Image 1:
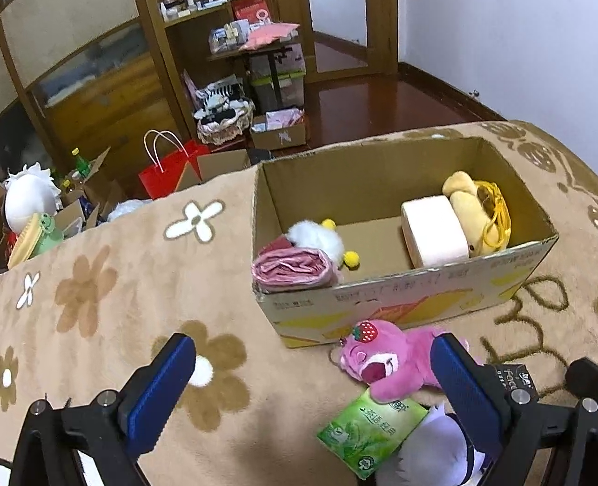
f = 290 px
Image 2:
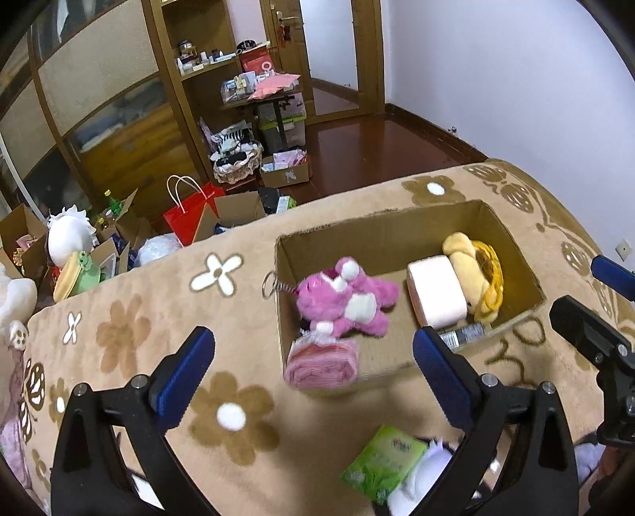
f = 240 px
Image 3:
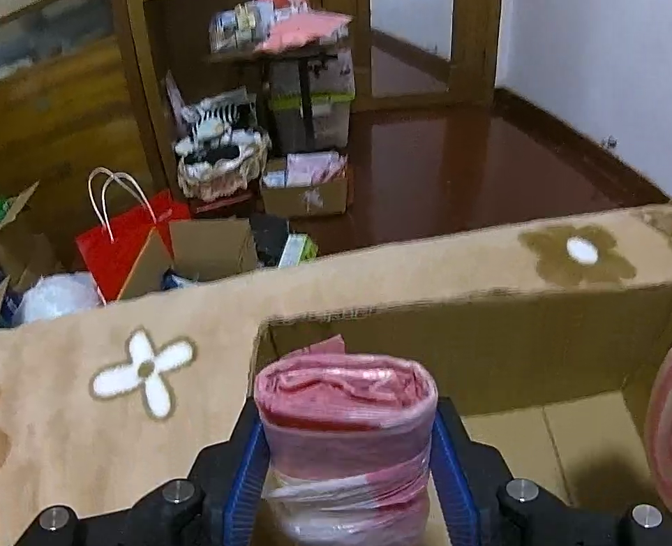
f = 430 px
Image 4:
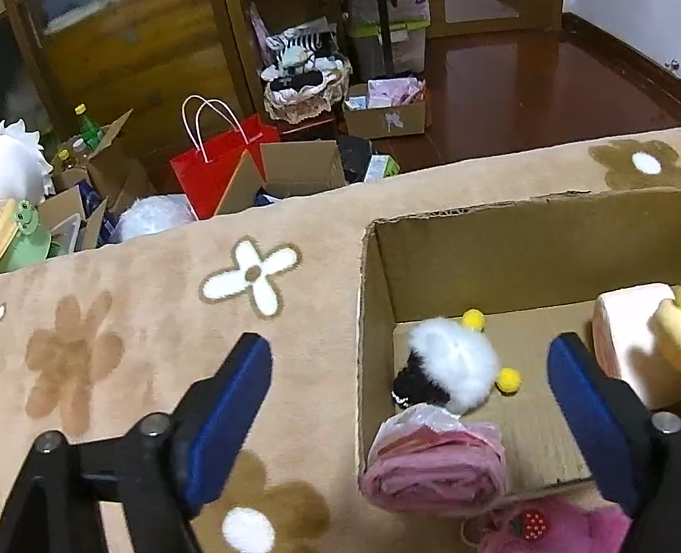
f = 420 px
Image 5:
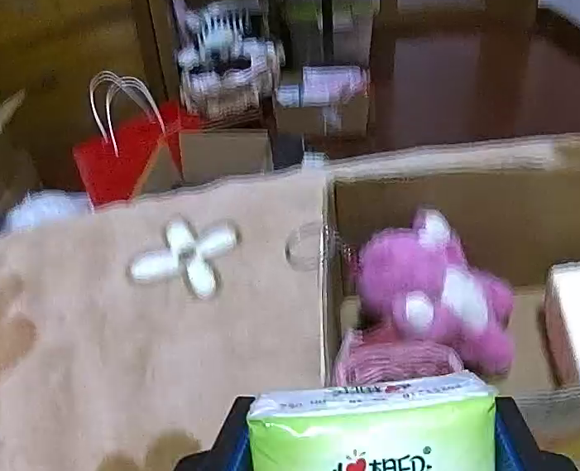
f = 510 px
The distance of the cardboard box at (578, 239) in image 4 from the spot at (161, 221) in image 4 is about eighty-one centimetres.
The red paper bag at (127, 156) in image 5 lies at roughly eighty-four centimetres from the camera.
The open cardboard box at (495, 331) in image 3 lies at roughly twenty-one centimetres from the camera.
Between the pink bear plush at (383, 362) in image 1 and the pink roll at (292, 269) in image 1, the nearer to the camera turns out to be the pink roll.
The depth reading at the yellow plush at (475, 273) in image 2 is twenty-two centimetres.
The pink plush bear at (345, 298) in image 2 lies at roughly twenty-two centimetres from the camera.
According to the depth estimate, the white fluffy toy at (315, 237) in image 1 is twenty-seven centimetres from the camera.
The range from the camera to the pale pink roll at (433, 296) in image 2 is twenty-three centimetres.
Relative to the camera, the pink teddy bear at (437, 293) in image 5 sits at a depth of twenty-six centimetres.
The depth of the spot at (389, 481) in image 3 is ten centimetres.
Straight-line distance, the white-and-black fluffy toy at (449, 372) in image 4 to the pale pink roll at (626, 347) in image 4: ten centimetres.
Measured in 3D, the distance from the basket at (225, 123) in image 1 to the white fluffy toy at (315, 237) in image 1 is one hundred two centimetres.
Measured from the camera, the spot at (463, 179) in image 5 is twenty-eight centimetres away.
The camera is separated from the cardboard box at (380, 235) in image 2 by twenty-six centimetres.
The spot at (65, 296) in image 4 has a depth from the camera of thirty-nine centimetres.
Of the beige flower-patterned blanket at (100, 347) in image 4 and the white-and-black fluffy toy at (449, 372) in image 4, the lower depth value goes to the white-and-black fluffy toy.
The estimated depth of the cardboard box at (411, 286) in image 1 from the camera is eighteen centimetres.
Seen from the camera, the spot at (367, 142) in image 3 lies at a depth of one hundred sixty-six centimetres.
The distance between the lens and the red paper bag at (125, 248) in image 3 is seventy-three centimetres.
